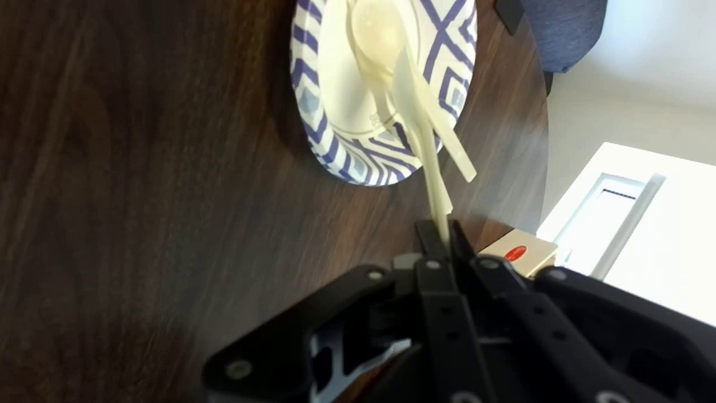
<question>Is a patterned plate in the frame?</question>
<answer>yes</answer>
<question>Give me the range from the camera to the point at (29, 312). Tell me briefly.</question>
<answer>The z-distance from the camera to the point at (29, 312) is 7.0 inches.</answer>
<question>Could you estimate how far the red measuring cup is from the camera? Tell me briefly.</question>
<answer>I can't see the red measuring cup here.</answer>
